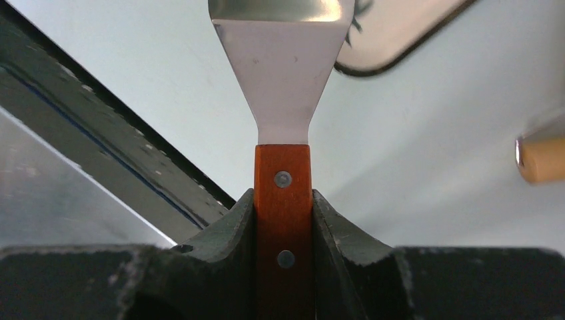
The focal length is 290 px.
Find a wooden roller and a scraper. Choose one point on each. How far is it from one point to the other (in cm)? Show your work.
Wooden roller: pixel (540, 157), depth ≈ 26.0 cm
Scraper: pixel (281, 36), depth ≈ 9.7 cm
Difference in the image plane ≈ 23.9 cm
Depth difference = 26.0 − 9.7 = 16.3 cm
Total distance = √(difference in the image plane² + depth difference²) = √(23.9² + 16.3²) = 28.9 cm
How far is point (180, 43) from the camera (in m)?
0.296
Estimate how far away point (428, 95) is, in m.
0.280
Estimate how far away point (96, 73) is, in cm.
32.8
